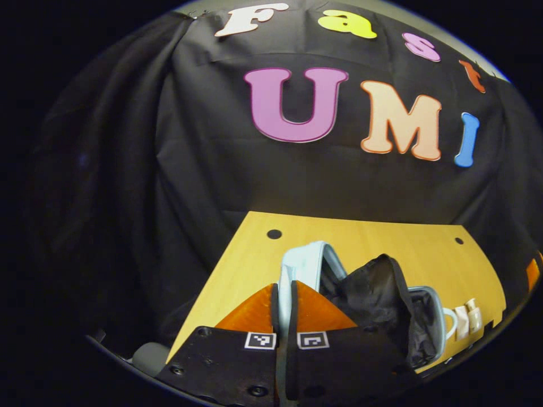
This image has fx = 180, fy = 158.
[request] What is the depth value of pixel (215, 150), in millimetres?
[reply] around 624 mm
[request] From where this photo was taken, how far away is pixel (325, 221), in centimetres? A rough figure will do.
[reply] around 68 cm
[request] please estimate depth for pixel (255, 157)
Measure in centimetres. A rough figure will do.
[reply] around 62 cm
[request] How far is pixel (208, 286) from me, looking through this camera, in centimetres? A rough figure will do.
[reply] around 42 cm
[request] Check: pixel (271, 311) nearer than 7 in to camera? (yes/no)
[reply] yes
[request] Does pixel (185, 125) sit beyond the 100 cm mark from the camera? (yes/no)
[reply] no
